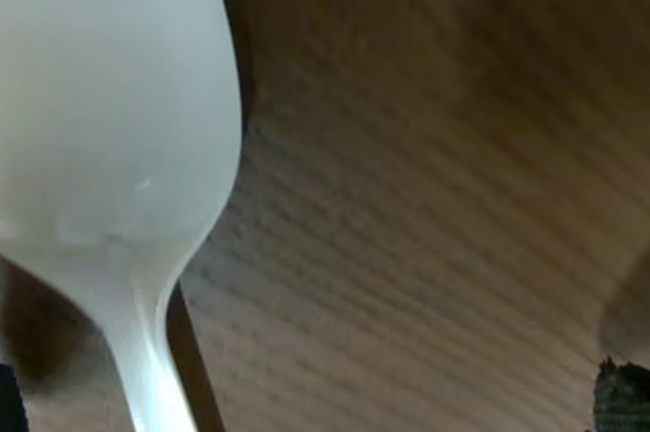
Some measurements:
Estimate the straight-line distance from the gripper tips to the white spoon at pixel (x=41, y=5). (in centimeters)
6.3 centimeters
